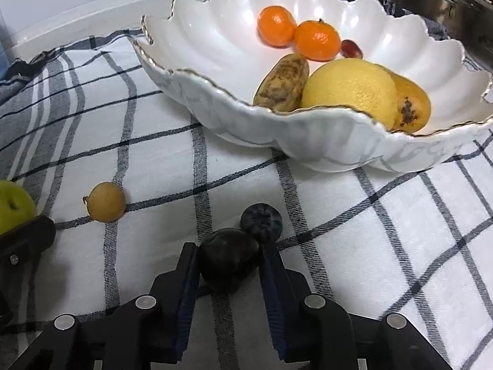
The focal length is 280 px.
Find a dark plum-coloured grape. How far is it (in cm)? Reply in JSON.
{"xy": [228, 254], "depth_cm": 10.8}
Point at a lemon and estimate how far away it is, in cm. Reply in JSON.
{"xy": [359, 84], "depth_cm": 13.1}
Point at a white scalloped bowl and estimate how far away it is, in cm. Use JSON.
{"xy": [206, 56], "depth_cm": 23.7}
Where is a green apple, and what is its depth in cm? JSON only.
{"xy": [0, 205], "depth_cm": 10.7}
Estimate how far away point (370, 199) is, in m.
0.151
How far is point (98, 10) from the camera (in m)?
0.338
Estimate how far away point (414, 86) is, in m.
0.156
